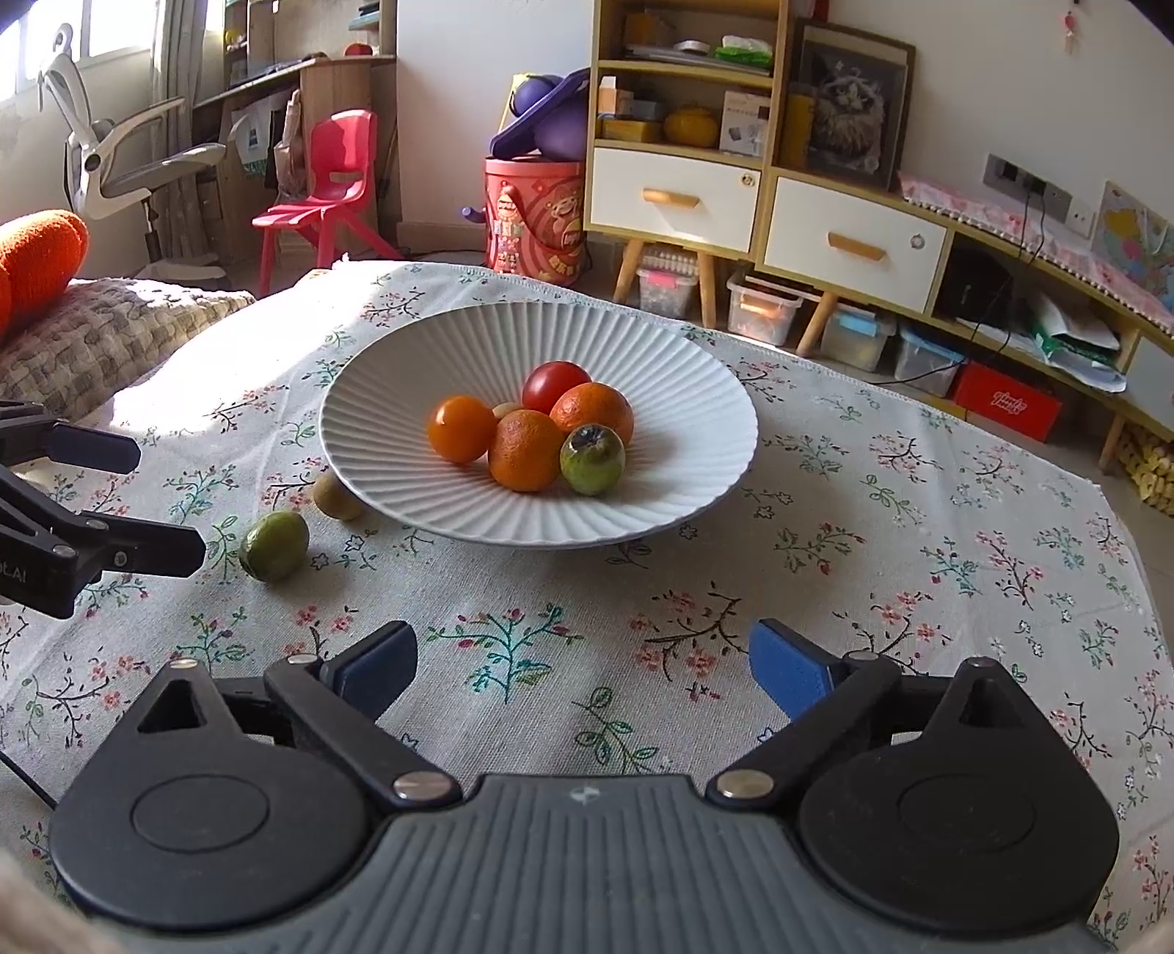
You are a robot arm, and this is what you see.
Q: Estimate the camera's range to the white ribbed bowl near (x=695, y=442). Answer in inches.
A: 10.2 inches.
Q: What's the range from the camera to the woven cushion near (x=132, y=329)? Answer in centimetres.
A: 34.3 centimetres.
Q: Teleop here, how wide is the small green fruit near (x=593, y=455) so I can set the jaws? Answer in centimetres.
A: 2.6 centimetres.
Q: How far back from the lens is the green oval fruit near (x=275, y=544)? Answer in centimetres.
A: 20.5 centimetres.
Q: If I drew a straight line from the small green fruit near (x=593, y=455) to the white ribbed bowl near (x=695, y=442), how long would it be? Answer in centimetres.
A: 6.6 centimetres.
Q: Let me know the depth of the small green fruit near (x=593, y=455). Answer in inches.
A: 8.6 inches.
